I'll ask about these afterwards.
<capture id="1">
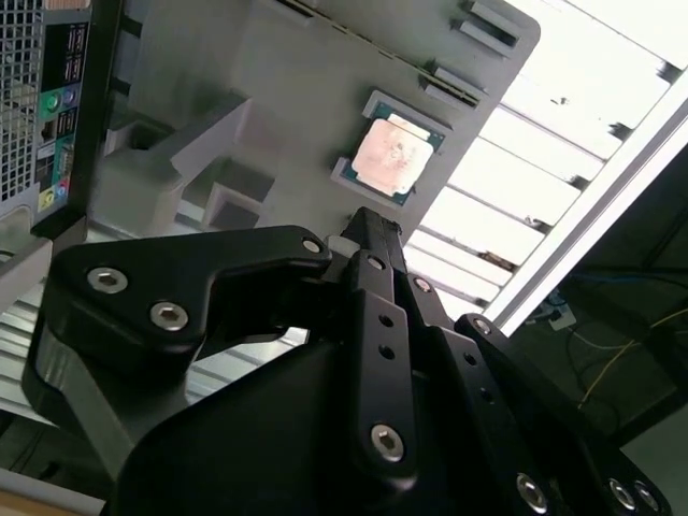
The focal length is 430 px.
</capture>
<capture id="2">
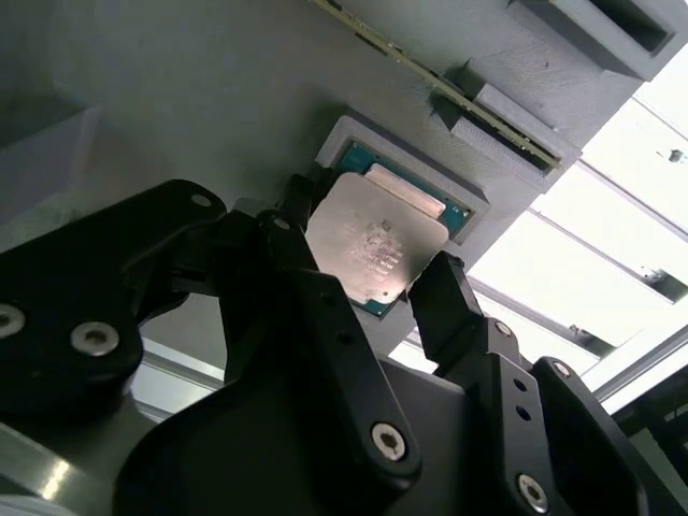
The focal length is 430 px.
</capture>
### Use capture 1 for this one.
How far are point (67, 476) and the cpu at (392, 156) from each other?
~2463 millimetres

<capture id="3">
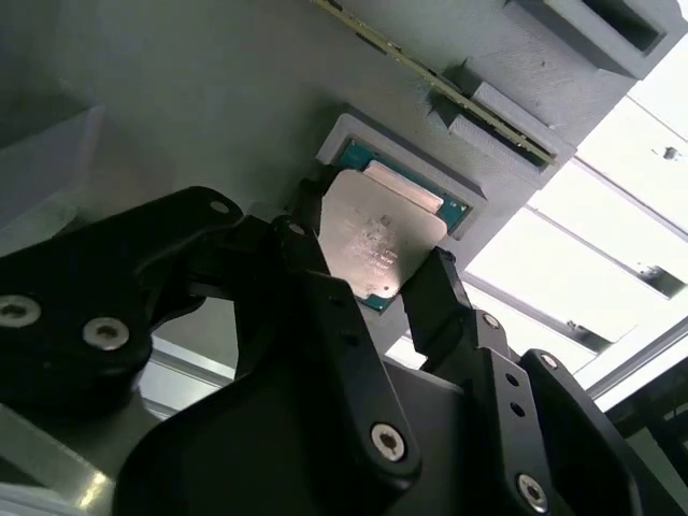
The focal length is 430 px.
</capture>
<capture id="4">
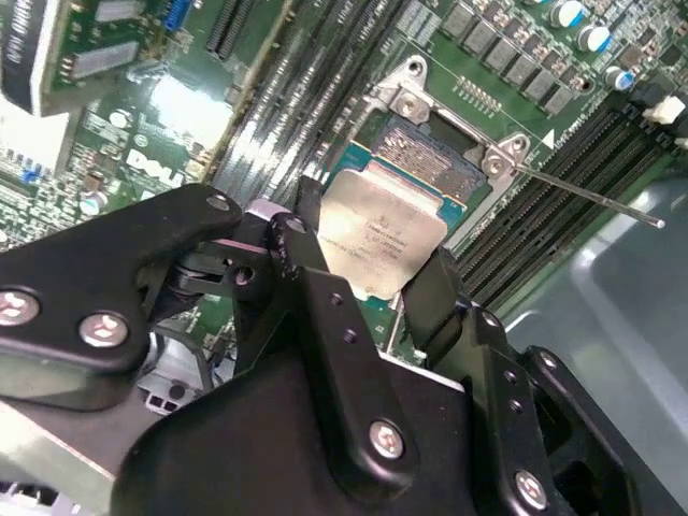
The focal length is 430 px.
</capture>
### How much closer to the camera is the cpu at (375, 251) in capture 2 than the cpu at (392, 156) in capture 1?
128 millimetres

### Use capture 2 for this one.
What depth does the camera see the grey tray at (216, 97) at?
~134 millimetres

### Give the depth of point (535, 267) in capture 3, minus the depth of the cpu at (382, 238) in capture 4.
33 millimetres

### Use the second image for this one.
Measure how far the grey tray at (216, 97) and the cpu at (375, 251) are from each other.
~71 millimetres

